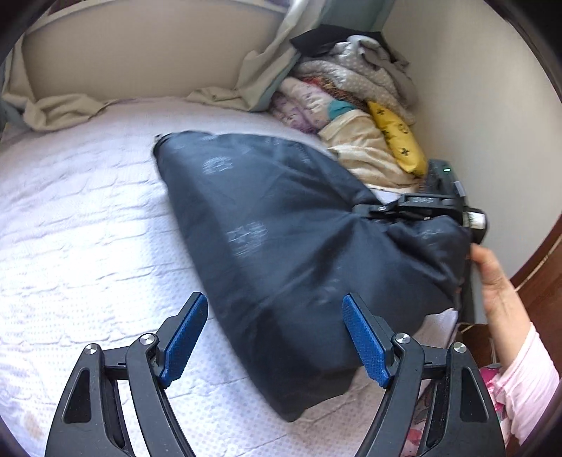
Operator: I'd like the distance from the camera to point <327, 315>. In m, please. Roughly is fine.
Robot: 0.13 m
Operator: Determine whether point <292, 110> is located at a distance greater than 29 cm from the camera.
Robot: Yes
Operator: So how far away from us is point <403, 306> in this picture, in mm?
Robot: 134 mm
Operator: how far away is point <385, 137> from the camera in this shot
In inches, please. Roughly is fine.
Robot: 25 in
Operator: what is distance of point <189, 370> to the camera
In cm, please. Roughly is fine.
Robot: 17 cm
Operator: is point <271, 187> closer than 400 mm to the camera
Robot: Yes
